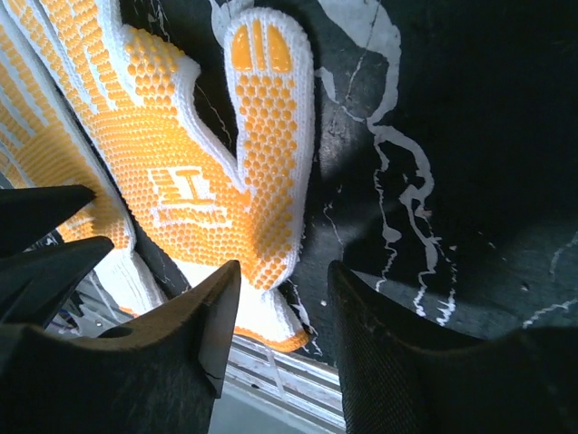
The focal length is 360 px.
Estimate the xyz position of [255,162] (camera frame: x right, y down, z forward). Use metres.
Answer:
(-0.013, -0.020, 0.135)

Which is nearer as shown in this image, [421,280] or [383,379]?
[383,379]

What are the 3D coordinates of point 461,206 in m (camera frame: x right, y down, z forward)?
(0.054, -0.003, 0.111)

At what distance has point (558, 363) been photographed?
3.1 centimetres

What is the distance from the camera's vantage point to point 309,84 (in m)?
0.113

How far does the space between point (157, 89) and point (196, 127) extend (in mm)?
18

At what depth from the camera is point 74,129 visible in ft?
0.664

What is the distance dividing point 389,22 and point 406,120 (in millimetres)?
27

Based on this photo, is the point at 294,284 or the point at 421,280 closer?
the point at 421,280

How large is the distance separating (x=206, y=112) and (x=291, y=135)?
0.044 metres

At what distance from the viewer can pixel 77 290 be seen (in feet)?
1.285

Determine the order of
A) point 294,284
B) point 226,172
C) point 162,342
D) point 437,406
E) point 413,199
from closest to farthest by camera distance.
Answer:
1. point 437,406
2. point 162,342
3. point 413,199
4. point 226,172
5. point 294,284

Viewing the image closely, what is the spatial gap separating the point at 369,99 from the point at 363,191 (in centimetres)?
3.3

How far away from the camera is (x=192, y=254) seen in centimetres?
19.4

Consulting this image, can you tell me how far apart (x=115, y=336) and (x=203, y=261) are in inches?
4.86

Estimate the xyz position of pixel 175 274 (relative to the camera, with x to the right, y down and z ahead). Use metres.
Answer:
(-0.078, 0.039, 0.243)

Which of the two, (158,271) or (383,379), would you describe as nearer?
(383,379)

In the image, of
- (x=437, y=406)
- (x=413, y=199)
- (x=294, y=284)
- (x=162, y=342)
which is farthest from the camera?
(x=294, y=284)

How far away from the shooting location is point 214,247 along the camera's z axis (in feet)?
0.597

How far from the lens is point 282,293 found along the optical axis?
189mm

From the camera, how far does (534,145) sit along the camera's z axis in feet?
0.301

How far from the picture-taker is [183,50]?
0.135 metres

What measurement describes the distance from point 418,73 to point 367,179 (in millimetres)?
38
